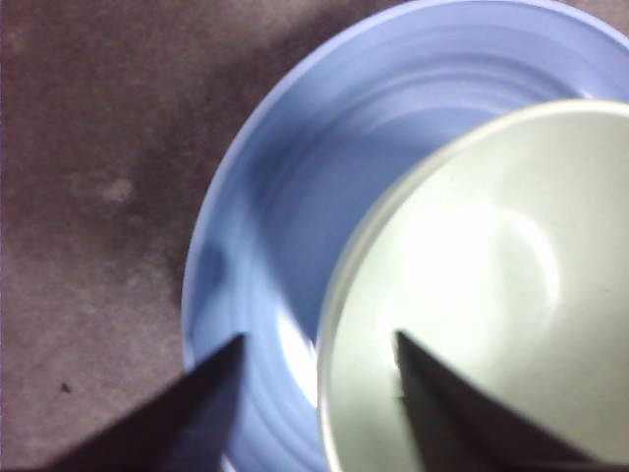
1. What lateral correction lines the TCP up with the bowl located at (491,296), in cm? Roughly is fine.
Right: 6 centimeters
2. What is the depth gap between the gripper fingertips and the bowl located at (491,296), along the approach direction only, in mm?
44 millimeters
